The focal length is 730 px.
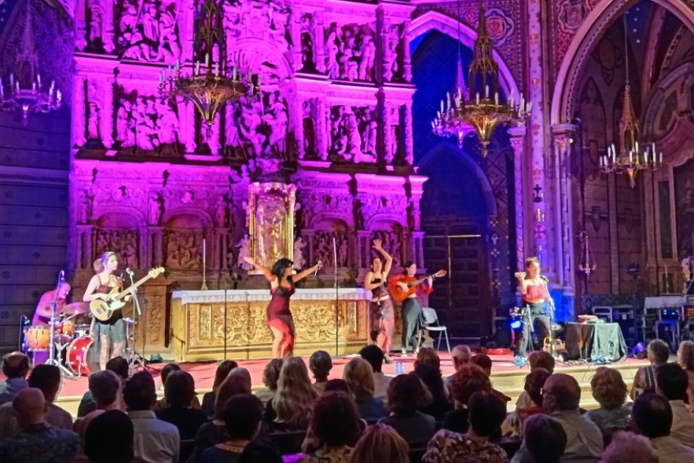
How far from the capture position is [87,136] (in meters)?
12.1

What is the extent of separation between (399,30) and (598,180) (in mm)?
5545

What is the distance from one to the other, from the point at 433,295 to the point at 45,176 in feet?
29.8

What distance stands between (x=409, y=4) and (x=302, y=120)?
3.40 meters

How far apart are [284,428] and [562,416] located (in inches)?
67.8

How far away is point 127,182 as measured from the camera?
40.2 feet

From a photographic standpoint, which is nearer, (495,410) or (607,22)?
(495,410)

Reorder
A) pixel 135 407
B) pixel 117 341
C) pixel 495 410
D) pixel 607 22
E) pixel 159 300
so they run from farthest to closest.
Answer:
pixel 607 22 > pixel 159 300 > pixel 117 341 > pixel 135 407 > pixel 495 410

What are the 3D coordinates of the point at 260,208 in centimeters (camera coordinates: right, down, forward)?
(-148, -40, 1252)

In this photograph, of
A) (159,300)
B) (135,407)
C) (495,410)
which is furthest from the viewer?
(159,300)

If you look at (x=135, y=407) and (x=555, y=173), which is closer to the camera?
(x=135, y=407)

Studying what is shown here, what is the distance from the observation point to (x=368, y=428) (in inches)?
116

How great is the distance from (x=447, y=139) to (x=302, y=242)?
19.2 ft

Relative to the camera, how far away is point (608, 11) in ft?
47.3

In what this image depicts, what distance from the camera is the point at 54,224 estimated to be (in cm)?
1492

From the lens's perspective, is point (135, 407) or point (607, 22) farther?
point (607, 22)

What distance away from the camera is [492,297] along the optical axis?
16953 millimetres

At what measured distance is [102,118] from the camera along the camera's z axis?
1223cm

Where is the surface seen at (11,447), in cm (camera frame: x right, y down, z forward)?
(-159, 103, 346)

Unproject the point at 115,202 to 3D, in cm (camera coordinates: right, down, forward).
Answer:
(-387, -49, 1218)

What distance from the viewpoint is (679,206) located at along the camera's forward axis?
16219 millimetres

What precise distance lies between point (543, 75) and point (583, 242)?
357cm

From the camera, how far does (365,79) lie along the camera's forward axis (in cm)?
1439
